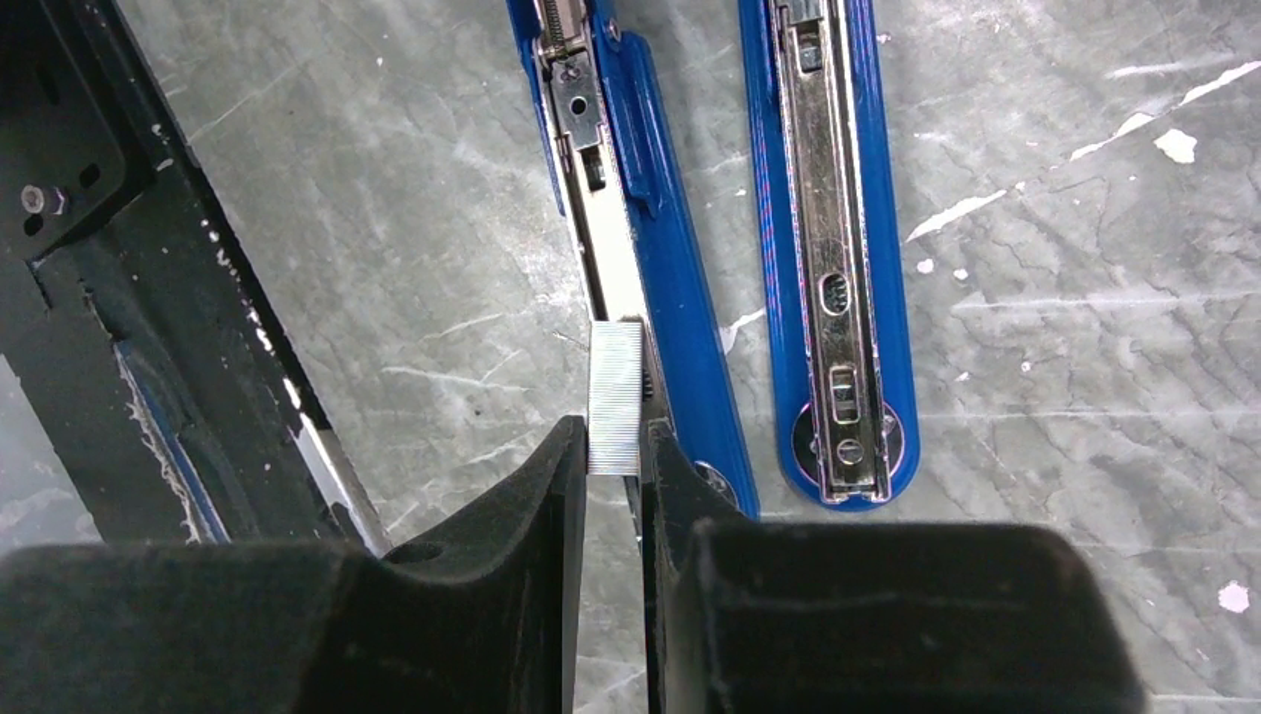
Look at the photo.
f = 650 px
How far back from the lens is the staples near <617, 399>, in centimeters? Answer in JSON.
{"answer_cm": 14.2}
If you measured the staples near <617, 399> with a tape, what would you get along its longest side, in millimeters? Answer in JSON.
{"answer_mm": 34}
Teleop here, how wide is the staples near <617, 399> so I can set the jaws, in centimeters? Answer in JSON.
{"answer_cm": 1.2}
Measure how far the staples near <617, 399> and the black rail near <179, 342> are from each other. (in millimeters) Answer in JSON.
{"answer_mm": 192}
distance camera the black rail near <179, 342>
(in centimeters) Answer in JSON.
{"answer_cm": 23.7}
